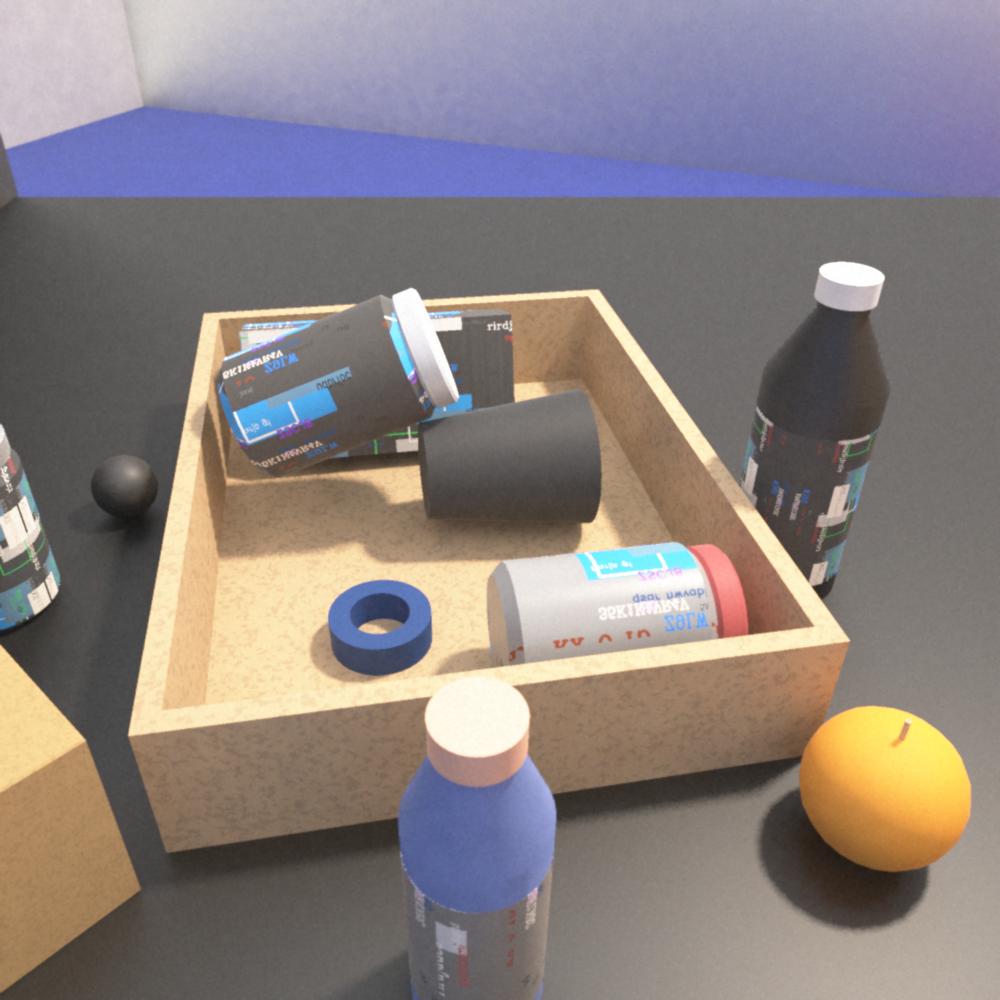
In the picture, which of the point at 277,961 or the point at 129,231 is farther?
the point at 129,231

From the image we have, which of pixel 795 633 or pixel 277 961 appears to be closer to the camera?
pixel 277 961

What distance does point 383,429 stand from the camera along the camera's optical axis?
53.4 centimetres

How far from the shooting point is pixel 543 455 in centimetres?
52.9

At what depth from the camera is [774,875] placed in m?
0.39

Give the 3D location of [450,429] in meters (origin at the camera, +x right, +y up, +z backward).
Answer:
(-0.029, 0.041, -0.536)

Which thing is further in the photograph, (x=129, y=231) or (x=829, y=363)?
(x=129, y=231)

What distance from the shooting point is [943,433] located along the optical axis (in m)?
0.69

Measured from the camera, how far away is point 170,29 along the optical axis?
13.433 feet

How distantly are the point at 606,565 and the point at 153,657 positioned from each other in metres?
0.21

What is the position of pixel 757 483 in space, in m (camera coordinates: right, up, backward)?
(0.141, 0.009, -0.500)

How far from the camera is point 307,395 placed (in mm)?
510

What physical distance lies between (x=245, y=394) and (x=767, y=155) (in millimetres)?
3455

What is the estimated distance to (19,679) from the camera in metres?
0.35

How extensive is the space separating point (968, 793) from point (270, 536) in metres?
0.40

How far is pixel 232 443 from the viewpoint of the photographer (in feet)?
2.16

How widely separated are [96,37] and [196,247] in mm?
3777
